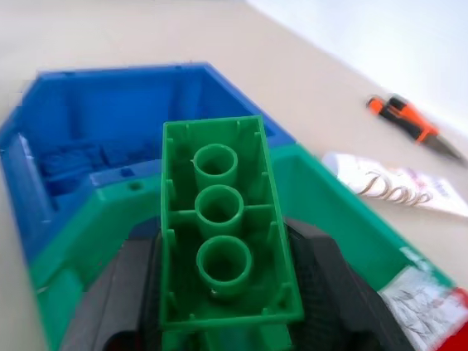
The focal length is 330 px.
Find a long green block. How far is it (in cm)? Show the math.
Position in the image: (224, 241)
Edge pixels: (161, 226), (281, 218)
Apparent size = √((281 - 161)² + (226 - 218)²) = 120 px
Real size ≈ 2.8 cm
Depth = focal length · real size / apparent size = 330 · 2.8 / 120 = 7.7 cm
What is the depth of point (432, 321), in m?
0.155
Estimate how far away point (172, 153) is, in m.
0.097
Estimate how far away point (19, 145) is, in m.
0.220
